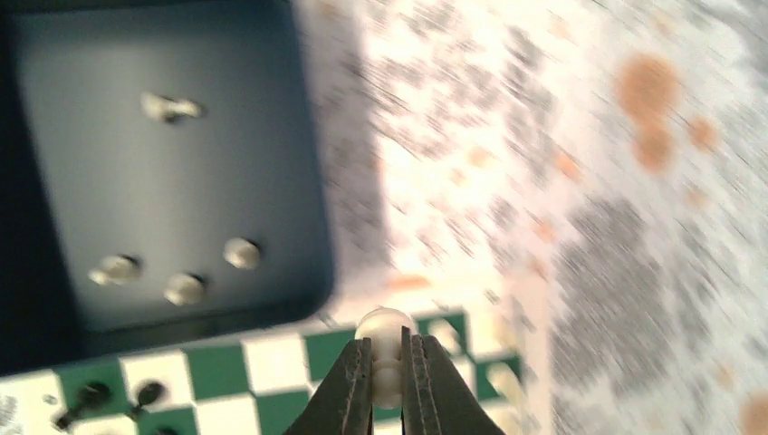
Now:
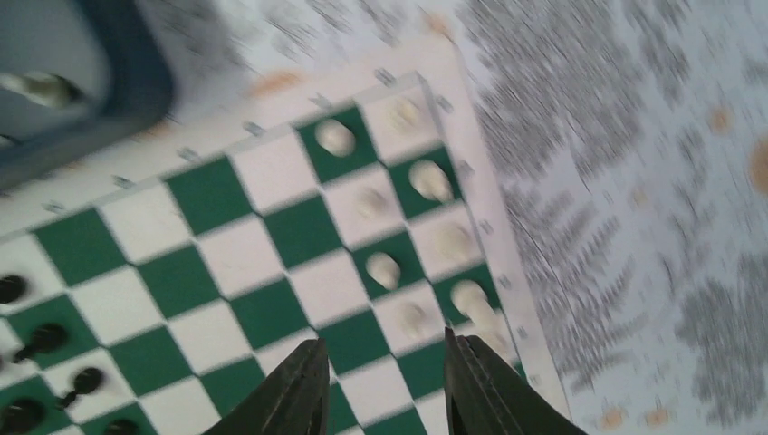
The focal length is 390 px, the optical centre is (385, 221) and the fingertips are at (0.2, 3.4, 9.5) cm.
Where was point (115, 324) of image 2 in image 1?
out of view
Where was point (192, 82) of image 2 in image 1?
[349, 267]
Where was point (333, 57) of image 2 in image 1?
[458, 273]
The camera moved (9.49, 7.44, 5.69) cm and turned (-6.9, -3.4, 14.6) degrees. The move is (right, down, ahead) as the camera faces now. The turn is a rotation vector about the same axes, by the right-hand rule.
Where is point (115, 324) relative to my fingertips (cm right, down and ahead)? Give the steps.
Match in image 1: out of view, so can't triangulate
Depth: about 21.5 cm
Right of the camera: about -15.1 cm
Down from the camera: about 5.8 cm
Offset = (right, down, depth) - fingertips = (-15.1, 5.8, 21.5) - (0.2, 3.4, 9.5) = (-15.3, 2.4, 12.0) cm
Between the fingers? no
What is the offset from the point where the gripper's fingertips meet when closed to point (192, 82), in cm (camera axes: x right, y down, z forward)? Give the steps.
Match in image 1: (349, 267)
Lens distortion: small
Without the rotation = (349, 267) rotated by (6.9, 3.4, -14.6) degrees = (379, 225)
Disparity in x = 379 - 192 = 187 px
Pixels from centre = 379 - 385 = -6 px
Depth = (focal length * move right - pixels from centre * move ahead) / disparity = (390 * 9.49 - (-6) * 5.69) / 187 = (3701.1 - (-34.14)) / 187 = 3735.24 / 187 = 20.0 cm
Right of the camera: about -10.1 cm
Down from the camera: about -7.2 cm
Offset = (right, down, depth) - fingertips = (-10.1, -7.2, 20.0) - (0.2, 3.4, 9.5) = (-10.3, -10.6, 10.5) cm
Between the fingers? no
